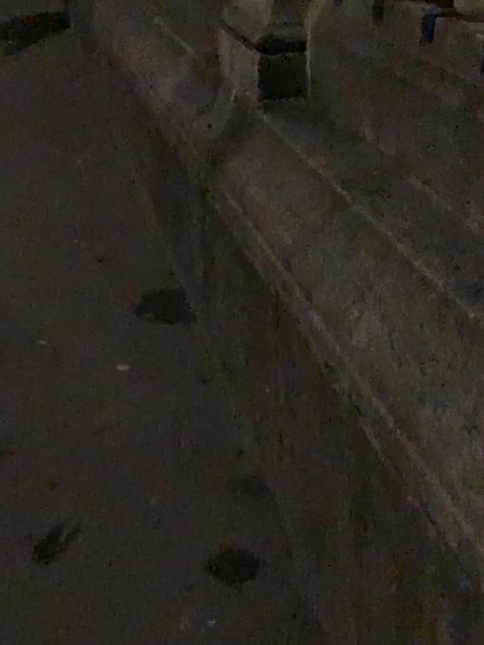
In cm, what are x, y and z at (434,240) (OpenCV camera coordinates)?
(28, -12, 161)

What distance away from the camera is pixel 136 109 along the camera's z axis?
13.1 ft

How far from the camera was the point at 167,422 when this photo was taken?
251 cm

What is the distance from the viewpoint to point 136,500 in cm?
224

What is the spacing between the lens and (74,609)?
196cm

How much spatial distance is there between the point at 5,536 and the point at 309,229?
33.8 inches

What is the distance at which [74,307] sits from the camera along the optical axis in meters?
3.08

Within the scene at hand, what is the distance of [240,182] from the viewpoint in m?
2.31

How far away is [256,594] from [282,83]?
1089 millimetres

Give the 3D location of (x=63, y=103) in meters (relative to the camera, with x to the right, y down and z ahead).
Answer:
(-0.77, -0.94, 4.84)

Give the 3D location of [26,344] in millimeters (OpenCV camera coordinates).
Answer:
(-560, 57, 2894)

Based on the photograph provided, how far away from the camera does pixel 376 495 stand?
1496mm

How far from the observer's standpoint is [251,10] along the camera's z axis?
2447mm

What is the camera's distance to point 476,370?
1.30 metres
